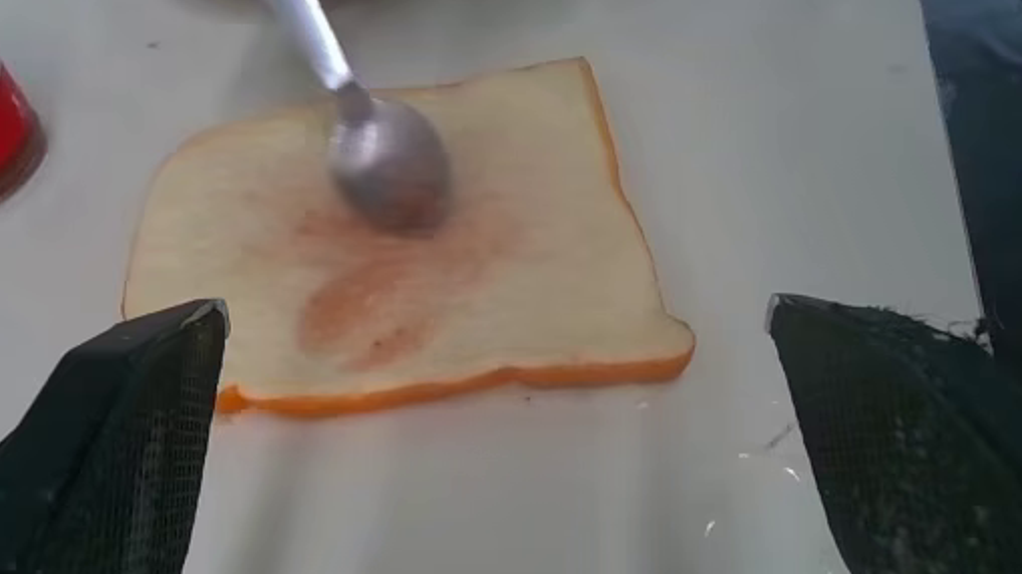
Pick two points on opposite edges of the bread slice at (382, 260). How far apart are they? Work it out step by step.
True span ≈ 13.1 cm
Edges: (123, 306), (633, 216)
Apparent span = √((633 - 123)² + (306 - 216)²) = 518 px
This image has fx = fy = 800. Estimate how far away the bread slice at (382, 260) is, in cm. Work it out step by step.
Depth = focal length · true span / apparent span = 800 · 13.1 / 518 = 20.2 cm
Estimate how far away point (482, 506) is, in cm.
16.7
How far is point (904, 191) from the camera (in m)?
0.205
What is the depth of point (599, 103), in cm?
22.8
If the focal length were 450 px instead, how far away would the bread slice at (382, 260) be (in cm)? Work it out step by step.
Depth = focal length · true span / apparent span = 450 · 13.1 / 518 = 11.4 cm
